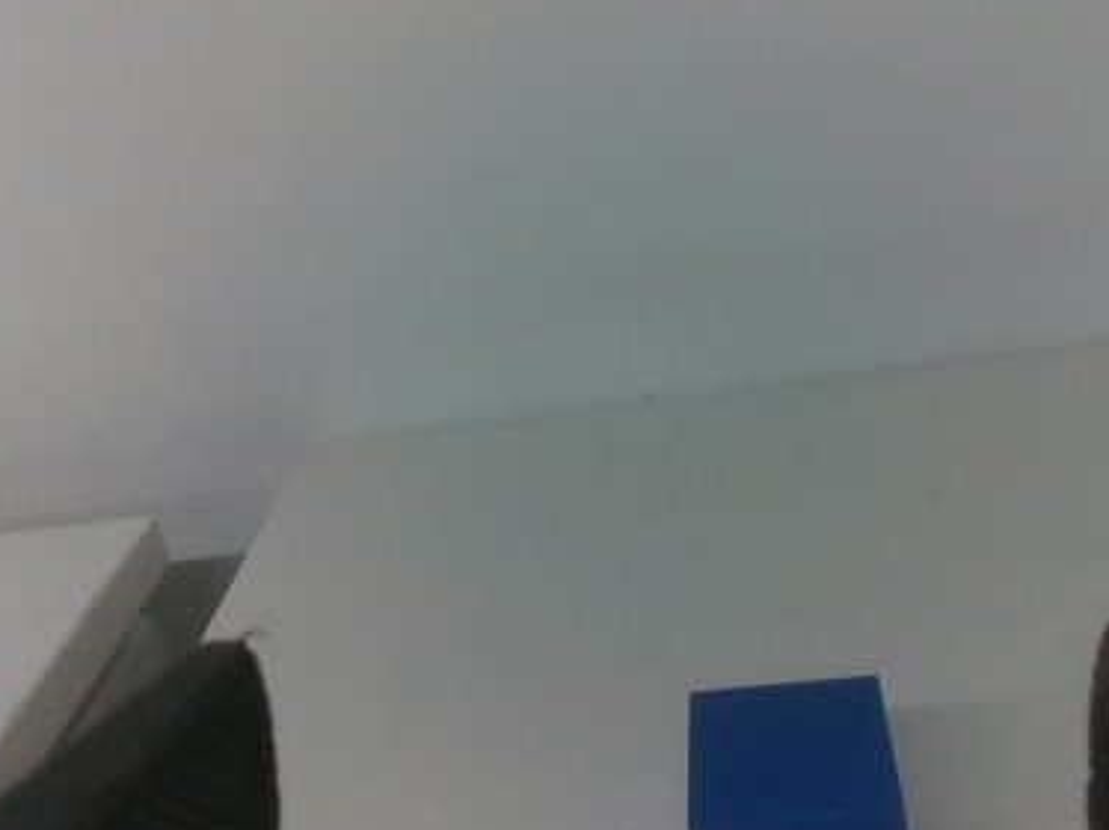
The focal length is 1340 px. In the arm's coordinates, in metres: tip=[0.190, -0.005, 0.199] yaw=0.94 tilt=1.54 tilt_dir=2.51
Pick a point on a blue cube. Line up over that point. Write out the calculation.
Blue cube: at (796, 795)
Going straight down, the gripper lands: below the picture
Gap right in the picture ≈ 0.015 m
Gap up in the picture ≈ 0.153 m
Picture right, in the arm's axes = (cos(yaw), sin(yaw)) = (cos(0.94), sin(0.94)) = (0.590, 0.808)
Picture up, in the arm's axes = (-sin(yaw), cos(yaw)) = (-0.808, 0.590)
Move = gap right × picture right + gap up × picture up = 0.015 × (0.590, 0.808) + 0.153 × (-0.808, 0.590) = (-0.115, 0.102) m
Target = tip + move = (0.190, -0.005) + (-0.115, 0.102) = (0.075, 0.097) m
Length of the move = √((-0.115)² + 0.102²) = 0.154 m
Lined up before the move (within 0.02 m)? 0.154 ≥ 0.02, so no
